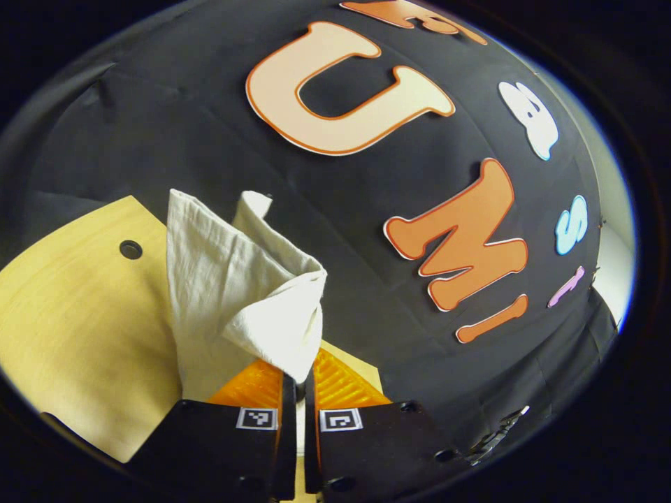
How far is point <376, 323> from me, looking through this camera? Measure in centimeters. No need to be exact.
59cm.
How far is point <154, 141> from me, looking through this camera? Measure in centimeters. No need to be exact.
30cm.
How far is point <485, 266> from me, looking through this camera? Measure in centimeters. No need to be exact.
46cm.
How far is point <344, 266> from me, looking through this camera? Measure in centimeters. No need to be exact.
48cm.
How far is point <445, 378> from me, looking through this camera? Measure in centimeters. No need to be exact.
76cm.
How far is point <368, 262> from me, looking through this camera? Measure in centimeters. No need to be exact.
47cm.
